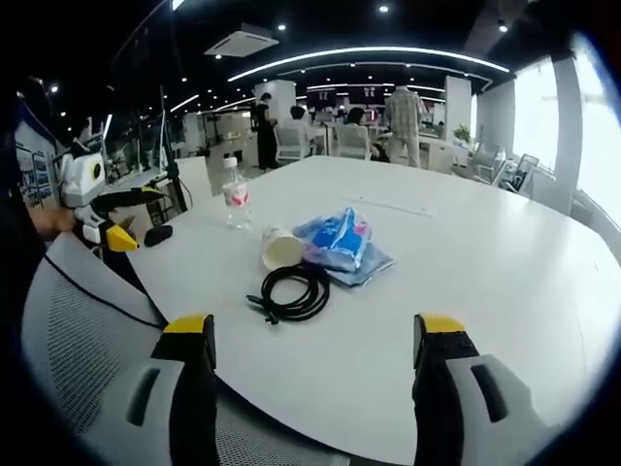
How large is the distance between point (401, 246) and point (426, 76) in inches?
242.31

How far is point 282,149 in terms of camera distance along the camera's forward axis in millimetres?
3011

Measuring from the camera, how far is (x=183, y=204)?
2.883 feet

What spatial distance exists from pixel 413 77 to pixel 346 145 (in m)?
4.110

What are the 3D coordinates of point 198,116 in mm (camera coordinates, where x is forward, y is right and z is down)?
(4803, -3481, -3375)

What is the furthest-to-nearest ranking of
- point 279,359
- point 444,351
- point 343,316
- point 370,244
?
1. point 370,244
2. point 343,316
3. point 279,359
4. point 444,351

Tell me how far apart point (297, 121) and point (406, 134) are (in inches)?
65.16

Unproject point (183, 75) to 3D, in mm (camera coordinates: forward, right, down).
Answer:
(3243, -3250, -3843)

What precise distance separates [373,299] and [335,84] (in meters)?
6.336

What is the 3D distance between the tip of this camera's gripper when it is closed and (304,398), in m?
0.138

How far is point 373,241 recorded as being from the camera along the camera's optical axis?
0.429 metres

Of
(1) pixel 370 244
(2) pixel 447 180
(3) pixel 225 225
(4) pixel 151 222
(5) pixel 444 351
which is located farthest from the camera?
(4) pixel 151 222

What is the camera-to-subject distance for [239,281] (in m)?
0.339

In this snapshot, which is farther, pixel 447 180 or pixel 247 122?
pixel 247 122

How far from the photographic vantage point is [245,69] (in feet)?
12.908

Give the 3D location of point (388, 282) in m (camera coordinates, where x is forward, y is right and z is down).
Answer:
(0.319, 0.125, 0.091)

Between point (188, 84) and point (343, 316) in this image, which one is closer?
point (343, 316)

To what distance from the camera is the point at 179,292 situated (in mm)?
307

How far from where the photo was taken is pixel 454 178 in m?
0.867

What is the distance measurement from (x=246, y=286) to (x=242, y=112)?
20.045ft

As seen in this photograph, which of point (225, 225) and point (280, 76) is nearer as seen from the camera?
point (225, 225)

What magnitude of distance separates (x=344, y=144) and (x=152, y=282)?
2826 millimetres

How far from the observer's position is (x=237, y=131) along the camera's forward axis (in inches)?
203.10

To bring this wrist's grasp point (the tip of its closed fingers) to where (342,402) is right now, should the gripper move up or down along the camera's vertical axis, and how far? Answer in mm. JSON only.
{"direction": "down", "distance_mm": 132}

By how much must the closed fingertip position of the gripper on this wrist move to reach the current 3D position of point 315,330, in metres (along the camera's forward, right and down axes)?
(0.124, -0.009, 0.081)

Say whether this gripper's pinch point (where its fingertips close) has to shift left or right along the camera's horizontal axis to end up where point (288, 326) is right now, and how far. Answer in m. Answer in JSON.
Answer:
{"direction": "left", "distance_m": 0.046}

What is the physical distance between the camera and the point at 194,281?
0.337 m
